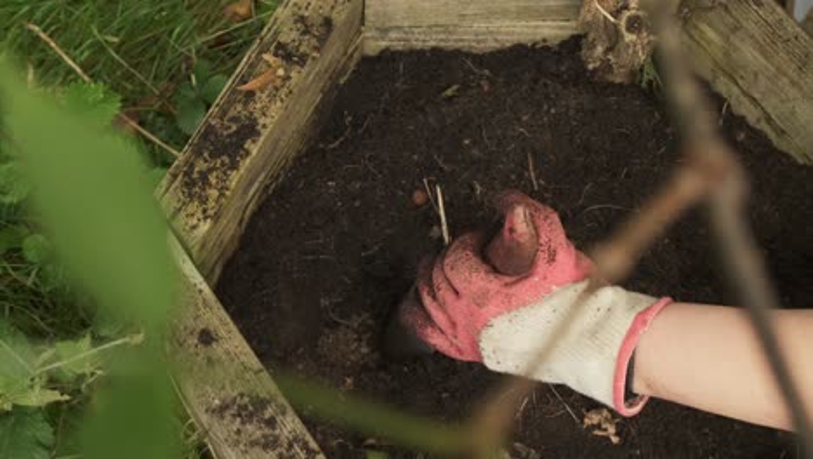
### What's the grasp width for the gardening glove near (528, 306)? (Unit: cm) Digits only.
11.5

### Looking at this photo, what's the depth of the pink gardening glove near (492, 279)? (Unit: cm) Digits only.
97.9

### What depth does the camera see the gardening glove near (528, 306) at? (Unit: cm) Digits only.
99.4

